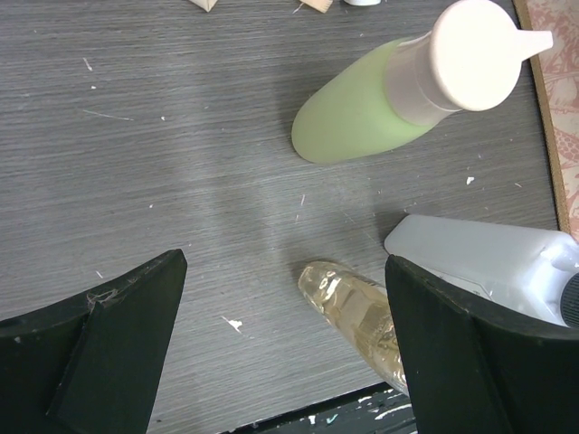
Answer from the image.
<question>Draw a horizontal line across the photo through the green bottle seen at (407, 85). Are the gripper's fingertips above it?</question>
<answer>no</answer>
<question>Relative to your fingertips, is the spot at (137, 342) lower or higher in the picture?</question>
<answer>lower</answer>
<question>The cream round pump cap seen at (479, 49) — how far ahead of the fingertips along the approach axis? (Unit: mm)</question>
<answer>roughly 72 mm</answer>
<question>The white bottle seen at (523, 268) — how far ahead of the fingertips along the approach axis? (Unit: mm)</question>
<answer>roughly 25 mm</answer>
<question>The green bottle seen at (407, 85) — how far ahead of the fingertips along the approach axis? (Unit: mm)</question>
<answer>roughly 76 mm</answer>
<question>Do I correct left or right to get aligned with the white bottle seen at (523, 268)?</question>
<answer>right</answer>
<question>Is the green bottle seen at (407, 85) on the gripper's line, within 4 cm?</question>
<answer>no</answer>
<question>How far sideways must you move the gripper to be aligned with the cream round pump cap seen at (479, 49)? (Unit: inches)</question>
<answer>right 3.3 in</answer>
